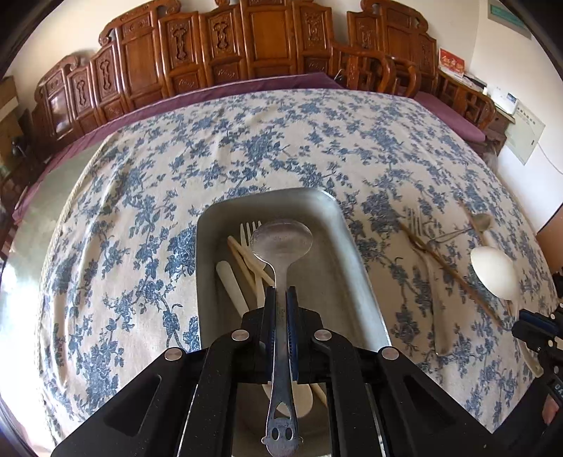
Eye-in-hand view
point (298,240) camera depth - 5.8 inches
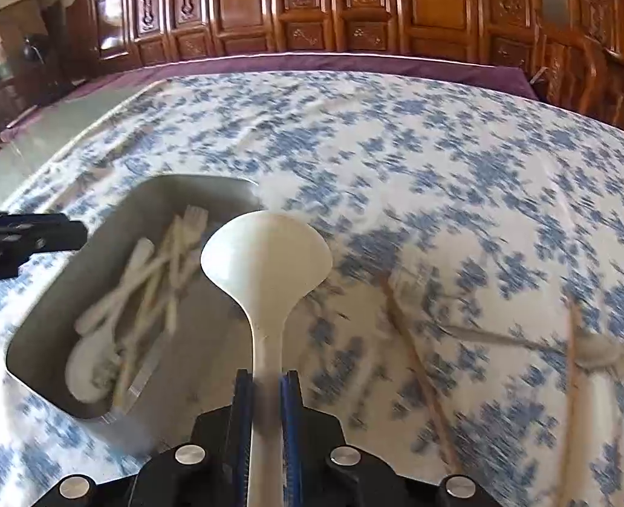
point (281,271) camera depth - 5.4 inches
